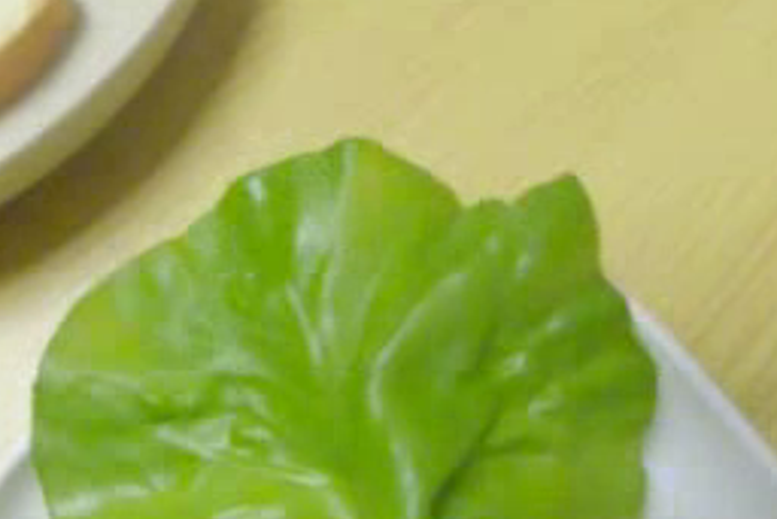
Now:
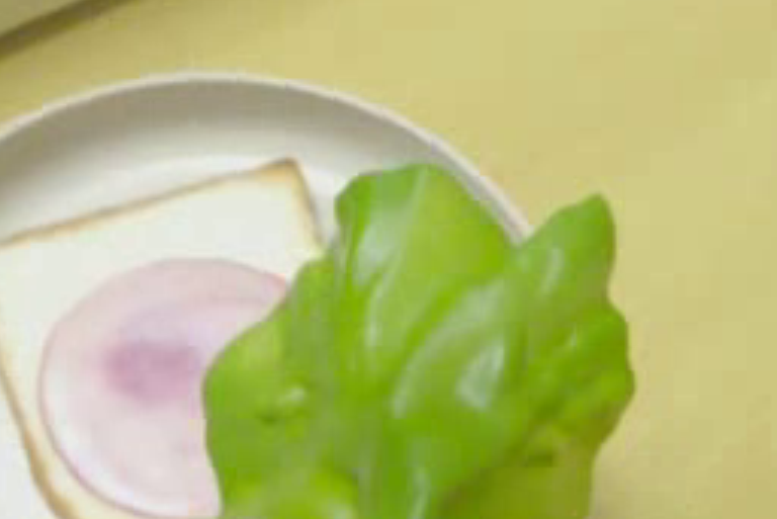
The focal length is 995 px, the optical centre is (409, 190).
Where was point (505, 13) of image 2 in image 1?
out of view
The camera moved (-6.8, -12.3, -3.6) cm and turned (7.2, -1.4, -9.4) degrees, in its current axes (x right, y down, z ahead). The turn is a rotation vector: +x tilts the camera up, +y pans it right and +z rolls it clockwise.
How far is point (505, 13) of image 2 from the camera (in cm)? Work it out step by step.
Match in image 1: out of view, so can't triangulate
Depth ≈ 39.4 cm
